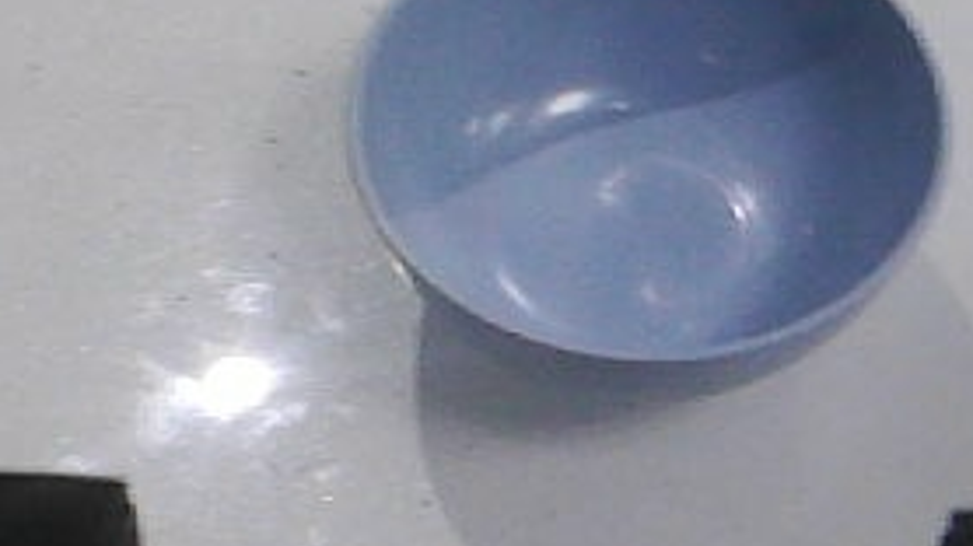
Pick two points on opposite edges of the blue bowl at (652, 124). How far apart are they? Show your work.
Actual size ≈ 13.2 cm
Edges: (355, 127), (943, 127)
Size in pixels = 943 − 355 = 588 px
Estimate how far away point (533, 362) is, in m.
0.363
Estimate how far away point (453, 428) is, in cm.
39.9
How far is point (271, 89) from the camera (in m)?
0.458
